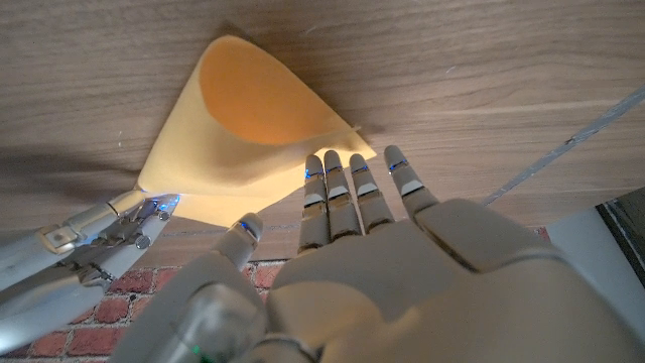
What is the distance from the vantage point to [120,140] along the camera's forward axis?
205 millimetres

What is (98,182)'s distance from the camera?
261mm

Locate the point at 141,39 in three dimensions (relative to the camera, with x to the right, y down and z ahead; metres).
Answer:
(-0.104, -0.081, 0.133)

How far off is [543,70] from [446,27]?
0.294 ft

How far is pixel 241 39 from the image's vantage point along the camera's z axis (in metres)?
0.134

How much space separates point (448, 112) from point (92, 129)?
12.03 inches

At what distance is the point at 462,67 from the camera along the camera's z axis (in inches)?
6.17

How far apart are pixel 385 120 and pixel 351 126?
30 millimetres

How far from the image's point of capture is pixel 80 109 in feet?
0.569

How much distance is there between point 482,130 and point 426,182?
91 millimetres

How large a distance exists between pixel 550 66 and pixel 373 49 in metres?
0.130

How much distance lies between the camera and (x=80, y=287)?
20.4cm

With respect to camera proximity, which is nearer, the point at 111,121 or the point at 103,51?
the point at 103,51

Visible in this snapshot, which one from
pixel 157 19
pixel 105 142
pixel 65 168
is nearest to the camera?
pixel 157 19

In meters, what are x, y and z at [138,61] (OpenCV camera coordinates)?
(-0.115, -0.075, 0.144)

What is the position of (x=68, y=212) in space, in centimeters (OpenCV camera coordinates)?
(-36.2, 3.3, 32.6)

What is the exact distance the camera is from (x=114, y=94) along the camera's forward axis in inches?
6.45

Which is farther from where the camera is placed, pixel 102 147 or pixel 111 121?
pixel 102 147

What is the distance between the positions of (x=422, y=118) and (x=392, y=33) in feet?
0.268

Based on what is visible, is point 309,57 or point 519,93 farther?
point 519,93

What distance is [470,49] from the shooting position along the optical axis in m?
0.146

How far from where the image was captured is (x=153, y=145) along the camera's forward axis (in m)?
0.211

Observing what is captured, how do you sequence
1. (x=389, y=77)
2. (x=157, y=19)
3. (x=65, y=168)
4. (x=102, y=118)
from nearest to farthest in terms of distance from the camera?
(x=157, y=19) < (x=389, y=77) < (x=102, y=118) < (x=65, y=168)
